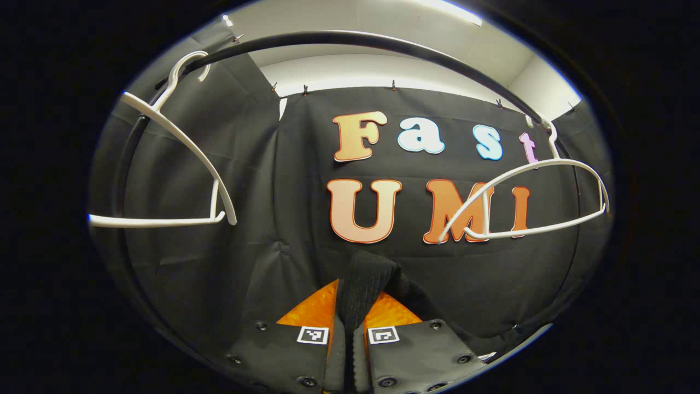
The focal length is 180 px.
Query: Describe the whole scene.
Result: A wide, round fisheye view shows a dark bar with a hanger on each side, in front of a black cloth backdrop. Colourful letters on the backdrop spell "Fast UMI". At the bottom, a gripper with orange parts and two square printed markers is close to some dark ribbed material.
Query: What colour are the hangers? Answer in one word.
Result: White
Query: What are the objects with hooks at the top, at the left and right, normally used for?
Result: Hanging up clothes
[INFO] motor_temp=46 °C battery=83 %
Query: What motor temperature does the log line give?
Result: 46 °C
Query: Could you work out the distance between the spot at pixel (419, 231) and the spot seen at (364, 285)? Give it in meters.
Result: Approx. 0.666 metres
